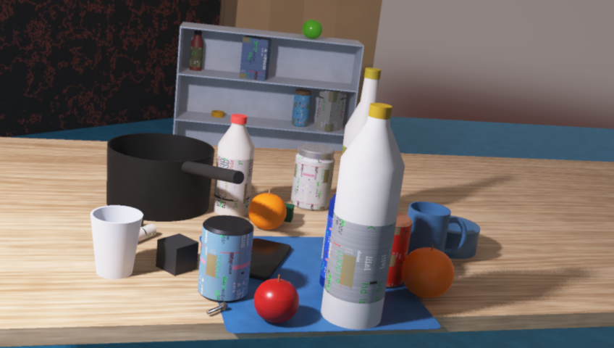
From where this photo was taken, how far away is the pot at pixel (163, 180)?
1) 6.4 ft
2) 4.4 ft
2) 4.4 ft
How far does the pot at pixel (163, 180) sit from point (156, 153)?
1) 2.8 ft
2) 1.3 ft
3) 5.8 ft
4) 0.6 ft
4) 0.6 ft
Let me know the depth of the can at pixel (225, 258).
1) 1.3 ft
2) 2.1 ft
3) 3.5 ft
3) 3.5 ft
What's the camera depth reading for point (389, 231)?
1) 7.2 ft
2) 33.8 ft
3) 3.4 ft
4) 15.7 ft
3) 3.4 ft
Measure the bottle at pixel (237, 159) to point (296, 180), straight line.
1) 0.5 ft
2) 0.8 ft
1) 0.5 ft
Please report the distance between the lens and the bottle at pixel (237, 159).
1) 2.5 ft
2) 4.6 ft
2) 4.6 ft
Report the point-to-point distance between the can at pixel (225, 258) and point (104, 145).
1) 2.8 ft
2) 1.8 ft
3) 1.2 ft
1) 2.8 ft
